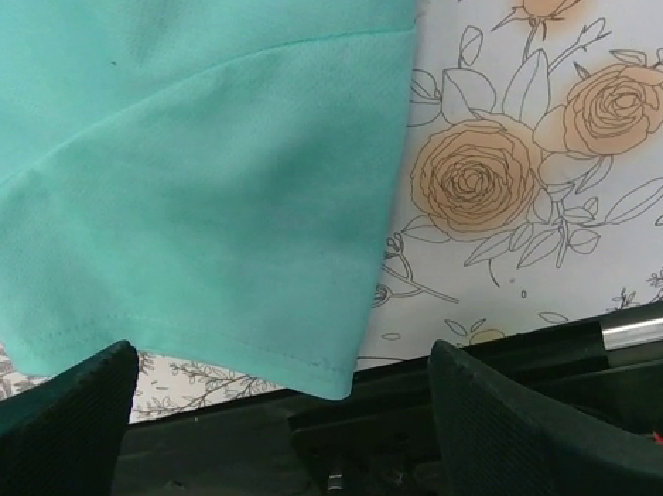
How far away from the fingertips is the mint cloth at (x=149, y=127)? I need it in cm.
8.8 cm.
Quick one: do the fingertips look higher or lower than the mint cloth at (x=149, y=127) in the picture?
Lower.
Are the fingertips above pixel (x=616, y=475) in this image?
Yes.
